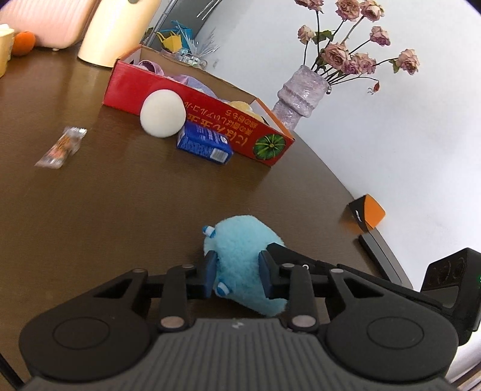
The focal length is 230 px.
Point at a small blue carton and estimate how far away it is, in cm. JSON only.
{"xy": [204, 144], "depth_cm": 29.4}
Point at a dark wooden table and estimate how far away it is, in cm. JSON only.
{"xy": [120, 210], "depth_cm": 17.0}
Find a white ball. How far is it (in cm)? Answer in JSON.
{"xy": [163, 113], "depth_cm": 25.7}
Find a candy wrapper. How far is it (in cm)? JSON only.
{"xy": [61, 146], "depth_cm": 15.8}
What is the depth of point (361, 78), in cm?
70.1
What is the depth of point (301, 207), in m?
0.380
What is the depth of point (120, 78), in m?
0.239
